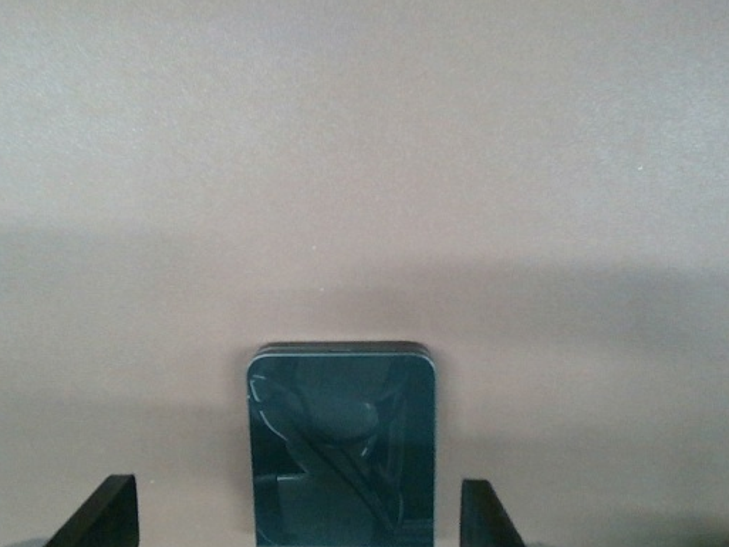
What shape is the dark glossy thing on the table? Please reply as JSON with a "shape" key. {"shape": "rectangle with rounded corners"}
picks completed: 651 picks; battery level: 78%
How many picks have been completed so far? 651 picks
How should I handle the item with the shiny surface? Grip gently by its sides
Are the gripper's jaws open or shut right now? The gripper is open, with its two jaws spread apart.
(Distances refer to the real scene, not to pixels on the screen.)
Between the spot at (510, 540) and the spot at (498, 162), how far is it? Roughly 13.6 centimeters.
Tell me the distance between the camera and the spot at (498, 162). I'd estimate 20.8 centimeters.
Tell me how far it is between the phone at (343, 448) and the spot at (608, 283). Close to 12.0 centimeters.
